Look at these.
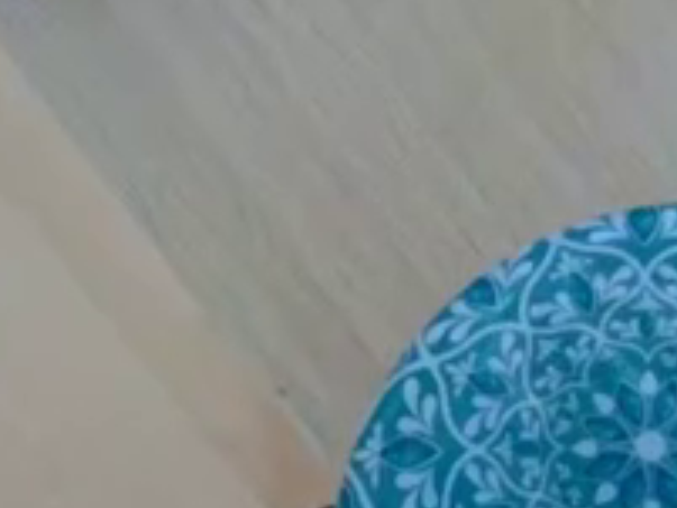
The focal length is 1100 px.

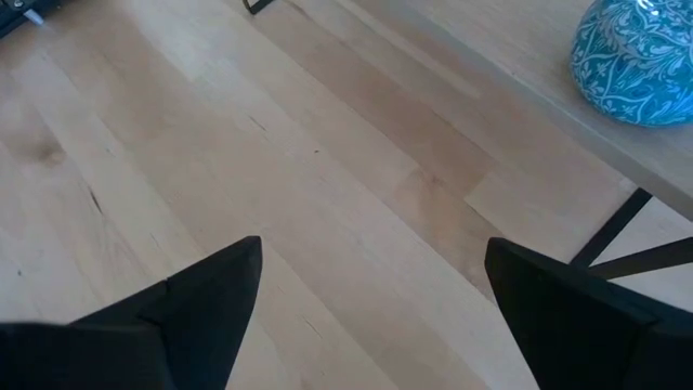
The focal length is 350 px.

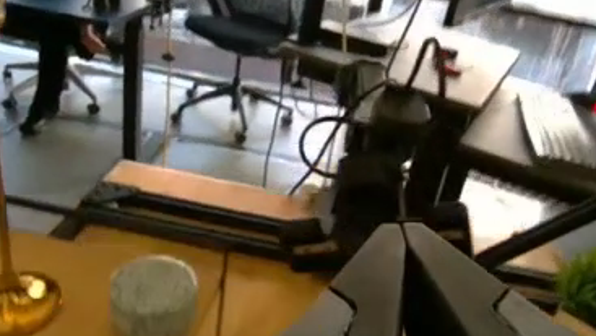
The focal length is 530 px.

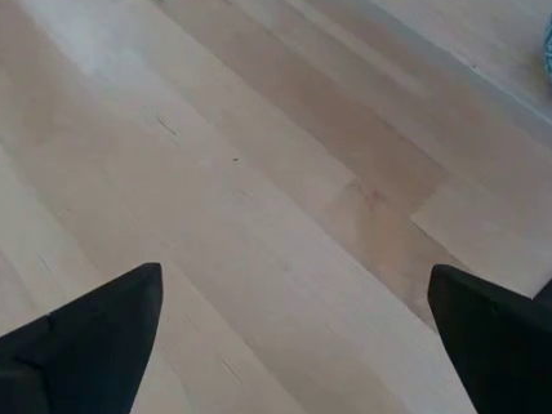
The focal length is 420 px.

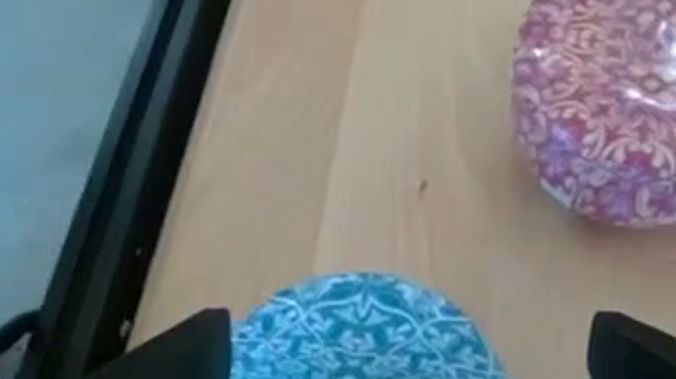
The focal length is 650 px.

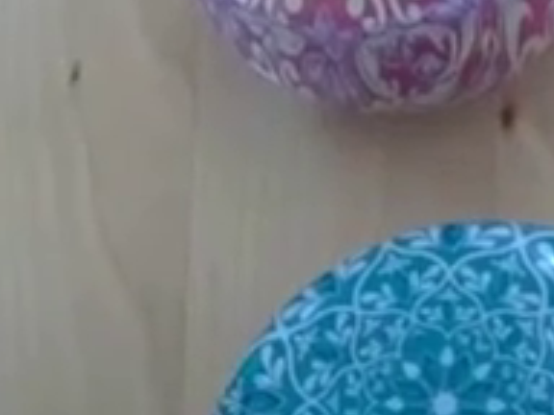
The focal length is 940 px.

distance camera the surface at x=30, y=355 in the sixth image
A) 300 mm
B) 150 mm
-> B)
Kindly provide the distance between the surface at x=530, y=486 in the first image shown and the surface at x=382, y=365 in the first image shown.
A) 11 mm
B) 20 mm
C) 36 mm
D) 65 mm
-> D)
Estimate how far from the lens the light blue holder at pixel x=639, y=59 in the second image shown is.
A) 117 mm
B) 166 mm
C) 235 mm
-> A)
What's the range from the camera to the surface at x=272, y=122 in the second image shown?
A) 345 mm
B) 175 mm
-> A)
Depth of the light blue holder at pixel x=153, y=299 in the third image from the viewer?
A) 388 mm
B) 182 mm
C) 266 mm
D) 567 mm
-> A)
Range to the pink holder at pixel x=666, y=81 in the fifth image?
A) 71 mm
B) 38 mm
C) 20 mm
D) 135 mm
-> D)
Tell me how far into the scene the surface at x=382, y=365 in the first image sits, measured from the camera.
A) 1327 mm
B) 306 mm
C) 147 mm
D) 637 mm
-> C)
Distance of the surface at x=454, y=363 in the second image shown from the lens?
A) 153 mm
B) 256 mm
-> B)
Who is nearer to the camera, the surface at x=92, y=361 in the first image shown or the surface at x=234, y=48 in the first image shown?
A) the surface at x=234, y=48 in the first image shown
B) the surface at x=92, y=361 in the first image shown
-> A)
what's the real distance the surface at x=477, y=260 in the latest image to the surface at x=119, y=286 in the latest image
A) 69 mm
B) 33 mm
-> A)
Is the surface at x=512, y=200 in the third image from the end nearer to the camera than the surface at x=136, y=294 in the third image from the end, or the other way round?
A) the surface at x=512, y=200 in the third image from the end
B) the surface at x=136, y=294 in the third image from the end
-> B)
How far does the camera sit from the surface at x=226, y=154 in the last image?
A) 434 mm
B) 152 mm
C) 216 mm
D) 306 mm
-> B)
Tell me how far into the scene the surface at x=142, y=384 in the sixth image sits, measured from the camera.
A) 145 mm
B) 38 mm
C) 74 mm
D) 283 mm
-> A)
